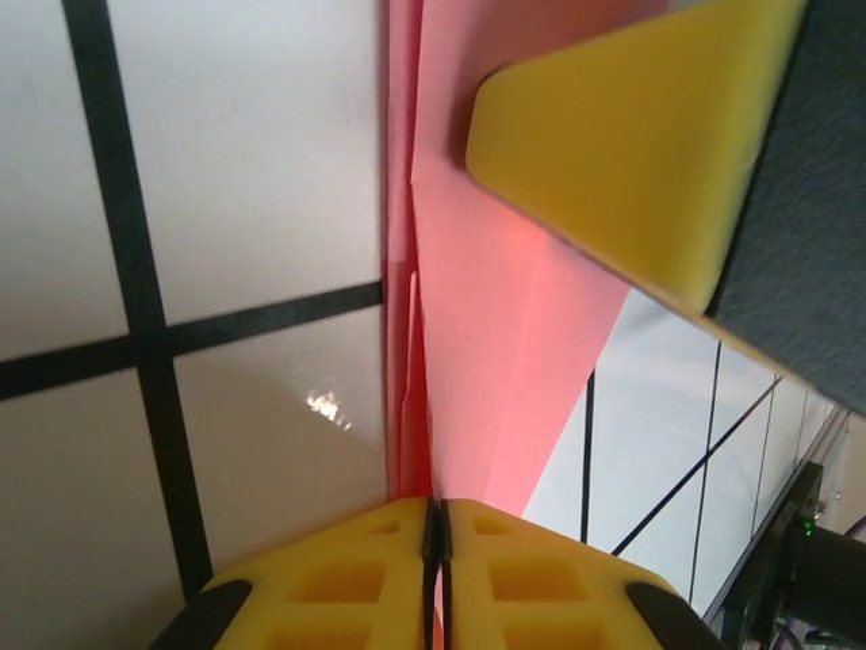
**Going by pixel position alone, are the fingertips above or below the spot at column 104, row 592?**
Above

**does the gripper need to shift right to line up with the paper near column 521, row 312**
Yes

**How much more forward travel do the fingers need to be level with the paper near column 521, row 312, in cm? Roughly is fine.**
3 cm

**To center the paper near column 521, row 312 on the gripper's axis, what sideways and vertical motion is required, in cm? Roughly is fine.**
2 cm to the right, then 3 cm up

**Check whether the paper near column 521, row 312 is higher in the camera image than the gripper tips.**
Yes

